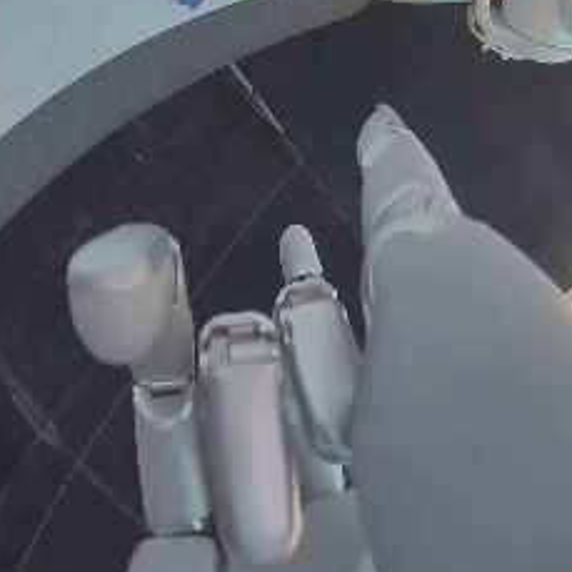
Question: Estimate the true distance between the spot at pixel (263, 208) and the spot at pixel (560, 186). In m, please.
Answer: 0.947 m

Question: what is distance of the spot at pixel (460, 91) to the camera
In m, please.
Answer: 0.843 m

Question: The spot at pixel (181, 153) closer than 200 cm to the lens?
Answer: yes

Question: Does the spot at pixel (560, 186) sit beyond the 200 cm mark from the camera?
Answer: no

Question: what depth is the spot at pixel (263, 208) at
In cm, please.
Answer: 97.1 cm

